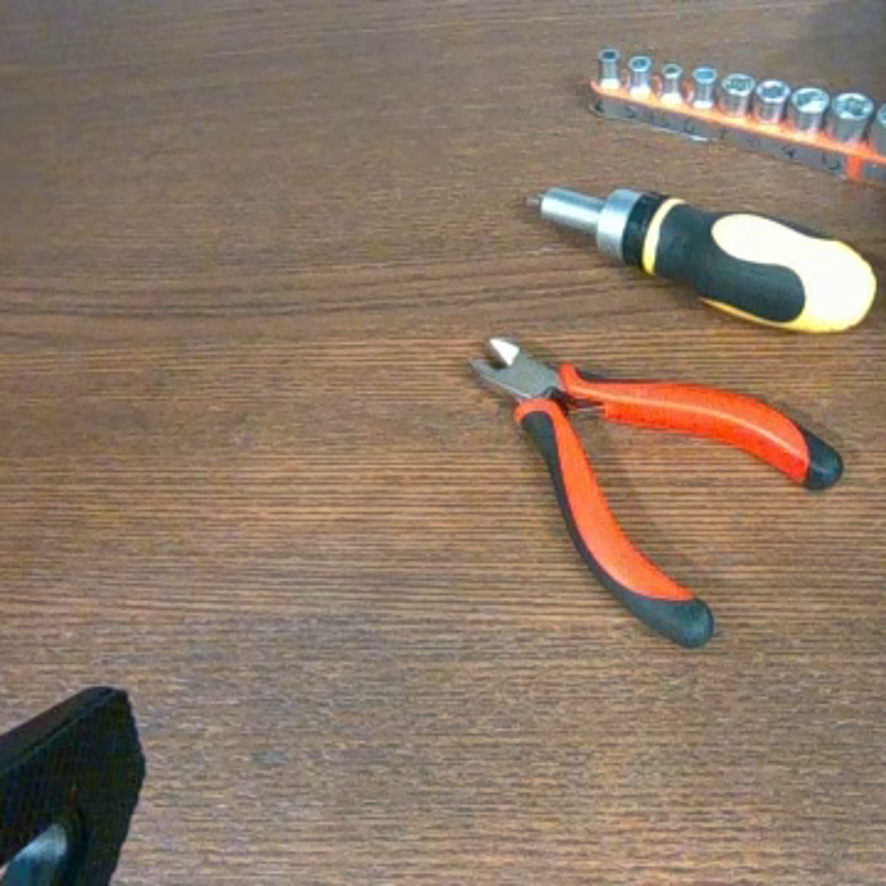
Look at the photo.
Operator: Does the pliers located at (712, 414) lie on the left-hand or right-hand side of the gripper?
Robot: Pretty sure it's right.
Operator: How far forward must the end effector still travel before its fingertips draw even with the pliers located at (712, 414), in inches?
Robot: 5.2in along the approach axis.
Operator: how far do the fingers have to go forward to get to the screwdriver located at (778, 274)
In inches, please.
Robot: Approx. 6.0in.
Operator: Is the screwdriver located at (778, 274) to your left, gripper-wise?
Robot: No.
